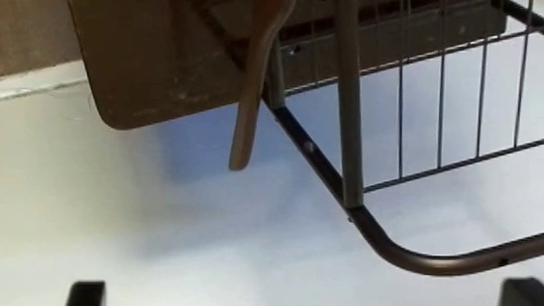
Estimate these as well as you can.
1. Identify whichever of the spot at (366, 60) and the spot at (59, 162) lies farther from the camera.
The spot at (59, 162)
2. Identify whichever of the spot at (215, 160) and the spot at (281, 0) lies farther from the camera.
The spot at (215, 160)
3. Identify whichever of the spot at (517, 303) and the spot at (194, 213) lies farther from the camera.
The spot at (194, 213)
